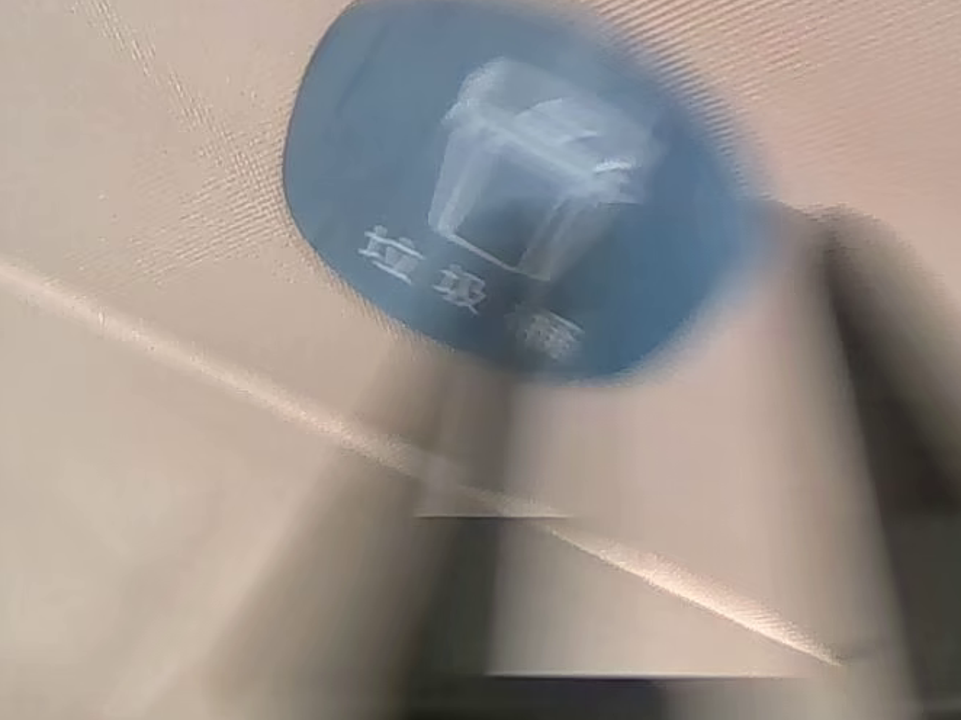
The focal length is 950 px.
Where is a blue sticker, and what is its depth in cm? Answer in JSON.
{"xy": [521, 199], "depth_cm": 20.9}
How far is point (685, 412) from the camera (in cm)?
24.5
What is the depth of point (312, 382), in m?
0.261
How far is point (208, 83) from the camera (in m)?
0.208
